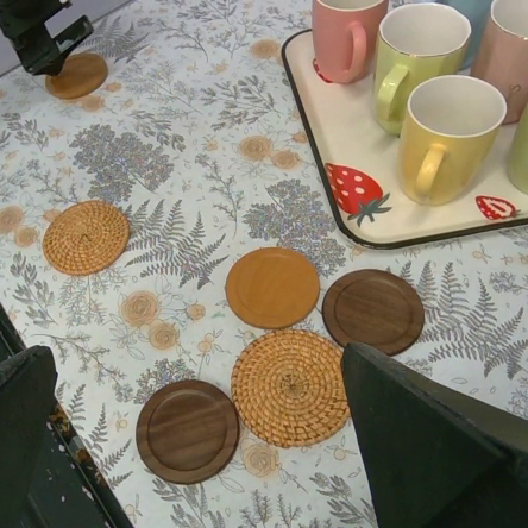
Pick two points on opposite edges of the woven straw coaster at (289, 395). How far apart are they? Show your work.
Actual size ≈ 10.4 cm
Opposite edges: (281, 330), (296, 445)
Size in pixels = √((296 - 281)² + (445 - 330)²) = 116 px
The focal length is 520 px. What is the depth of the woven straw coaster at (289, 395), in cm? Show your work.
Distance = focal length · actual size / size in pixels = 520 · 10.4 / 116 = 46.6 cm
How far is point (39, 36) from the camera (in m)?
0.627
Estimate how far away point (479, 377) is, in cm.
43.1
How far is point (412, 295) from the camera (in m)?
0.473
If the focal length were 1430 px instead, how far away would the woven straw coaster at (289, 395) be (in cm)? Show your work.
Distance = focal length · actual size / size in pixels = 1430 · 10.4 / 116 = 128.2 cm
